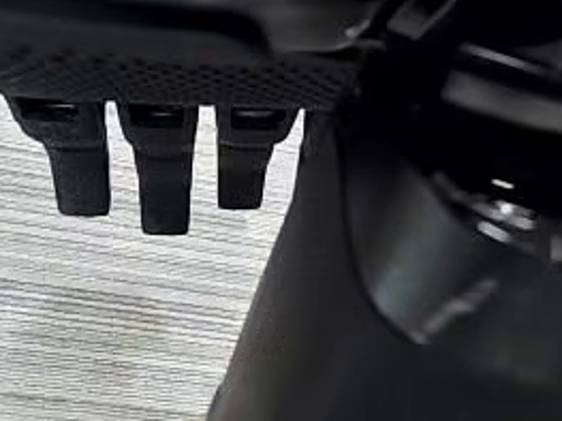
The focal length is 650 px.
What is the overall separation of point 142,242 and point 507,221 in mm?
606

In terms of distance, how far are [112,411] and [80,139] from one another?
0.51 m

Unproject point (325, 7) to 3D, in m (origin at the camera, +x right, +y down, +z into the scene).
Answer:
(0.004, -0.020, 0.065)

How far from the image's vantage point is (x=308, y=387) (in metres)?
0.08

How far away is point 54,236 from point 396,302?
60.7 centimetres

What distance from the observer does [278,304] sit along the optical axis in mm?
82

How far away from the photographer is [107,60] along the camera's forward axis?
73 mm

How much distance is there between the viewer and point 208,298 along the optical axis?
0.64m

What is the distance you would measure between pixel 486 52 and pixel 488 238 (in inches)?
0.77

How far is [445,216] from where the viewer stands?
0.06 m

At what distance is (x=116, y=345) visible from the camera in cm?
60.3

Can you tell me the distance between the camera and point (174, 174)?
0.460 feet

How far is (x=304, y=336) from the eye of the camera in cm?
7.7

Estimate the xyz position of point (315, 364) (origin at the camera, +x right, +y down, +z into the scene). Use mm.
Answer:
(4, 18, 76)

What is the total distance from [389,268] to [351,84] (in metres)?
0.02

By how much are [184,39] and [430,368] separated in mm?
43

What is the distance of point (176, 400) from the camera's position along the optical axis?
0.60m

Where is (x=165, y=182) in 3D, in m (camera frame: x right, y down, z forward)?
(-0.026, -0.006, 0.143)
